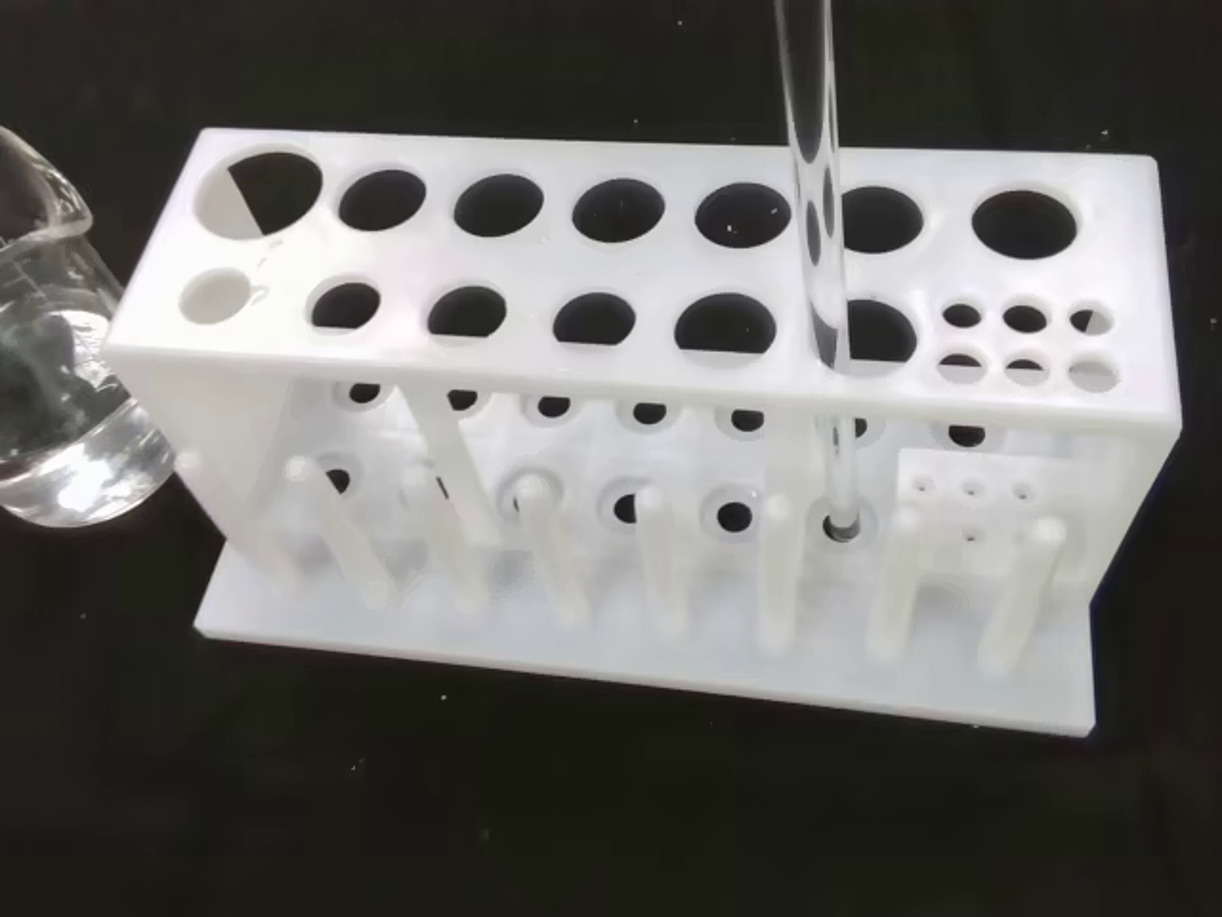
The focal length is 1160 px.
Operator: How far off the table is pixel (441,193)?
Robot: Around 8.9 centimeters.
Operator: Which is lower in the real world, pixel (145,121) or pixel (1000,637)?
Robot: Pixel (145,121).
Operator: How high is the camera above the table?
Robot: Around 28.1 centimeters.
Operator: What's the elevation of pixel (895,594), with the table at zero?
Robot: Around 3.6 centimeters.
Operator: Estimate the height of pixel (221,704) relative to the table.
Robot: Around 0.0 centimeters.
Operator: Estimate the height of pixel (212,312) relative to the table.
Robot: Around 8.4 centimeters.
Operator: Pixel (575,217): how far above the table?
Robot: Around 8.7 centimeters.
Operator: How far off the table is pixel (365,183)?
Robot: Around 8.6 centimeters.
